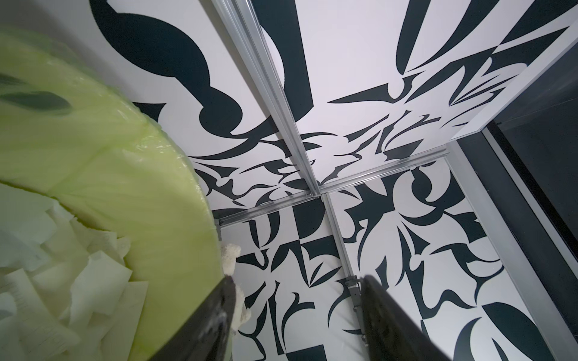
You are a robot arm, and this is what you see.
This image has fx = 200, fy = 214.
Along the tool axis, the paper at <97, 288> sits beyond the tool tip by 2.3 inches.
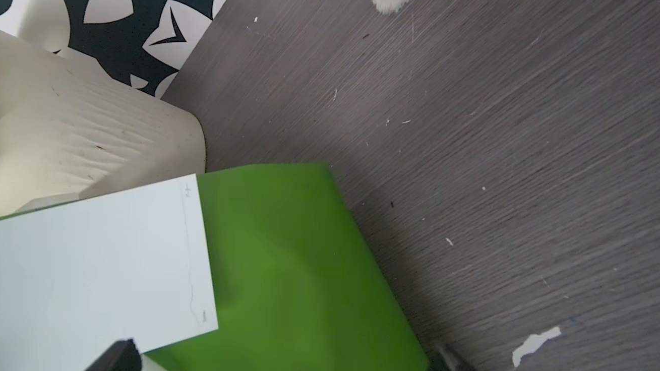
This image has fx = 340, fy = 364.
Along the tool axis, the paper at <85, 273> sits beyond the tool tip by 2.9 inches.
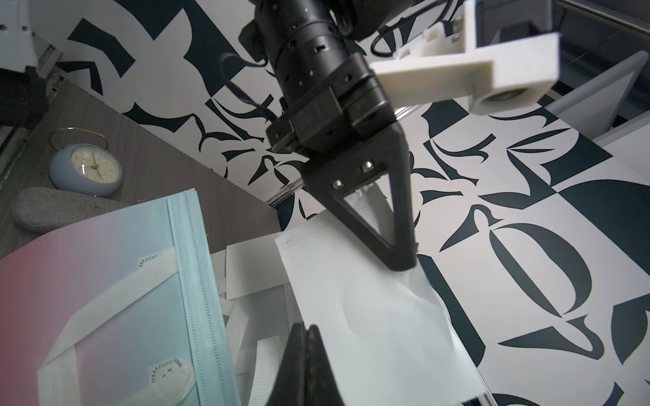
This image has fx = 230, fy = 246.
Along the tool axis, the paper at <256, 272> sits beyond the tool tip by 8.4 inches.
